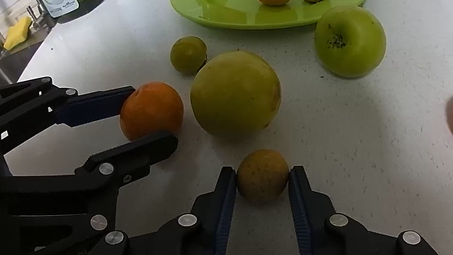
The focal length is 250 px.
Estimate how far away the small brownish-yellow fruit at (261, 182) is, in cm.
12.3
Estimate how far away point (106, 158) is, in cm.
9.6
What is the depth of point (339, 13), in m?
0.145
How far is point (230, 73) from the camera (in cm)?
12.0
